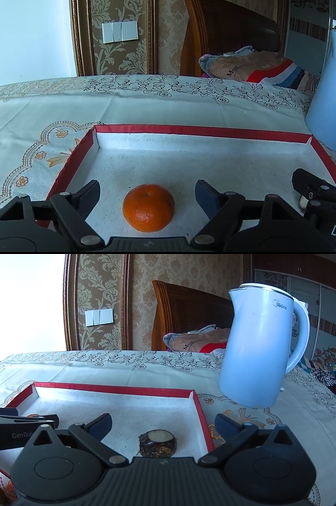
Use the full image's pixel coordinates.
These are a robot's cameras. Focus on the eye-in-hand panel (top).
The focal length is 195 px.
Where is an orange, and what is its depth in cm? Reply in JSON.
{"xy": [148, 208], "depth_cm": 14.3}
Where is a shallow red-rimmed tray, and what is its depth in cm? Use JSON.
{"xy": [202, 130], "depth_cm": 23.1}
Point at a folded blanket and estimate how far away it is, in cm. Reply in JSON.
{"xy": [248, 68], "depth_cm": 90.5}
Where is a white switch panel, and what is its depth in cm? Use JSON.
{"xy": [120, 32], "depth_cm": 75.4}
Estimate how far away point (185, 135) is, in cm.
23.2
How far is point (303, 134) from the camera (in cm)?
21.7
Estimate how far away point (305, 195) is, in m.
0.11
